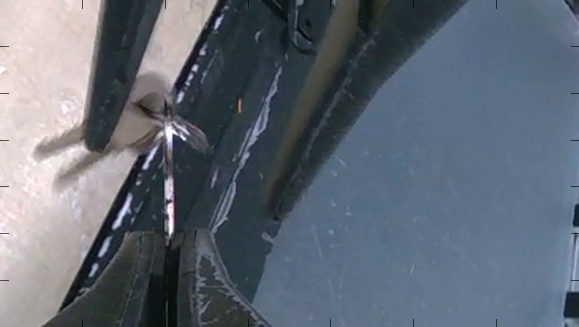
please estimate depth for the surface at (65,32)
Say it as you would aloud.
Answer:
Thirty-eight centimetres.
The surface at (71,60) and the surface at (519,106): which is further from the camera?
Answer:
The surface at (519,106).
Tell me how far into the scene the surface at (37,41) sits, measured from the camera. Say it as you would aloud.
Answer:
Thirty-seven centimetres.
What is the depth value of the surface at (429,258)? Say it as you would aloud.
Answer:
Sixty centimetres.
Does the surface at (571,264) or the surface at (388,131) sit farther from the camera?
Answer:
The surface at (571,264).
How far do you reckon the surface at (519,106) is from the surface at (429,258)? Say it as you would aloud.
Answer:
Twenty-six centimetres.
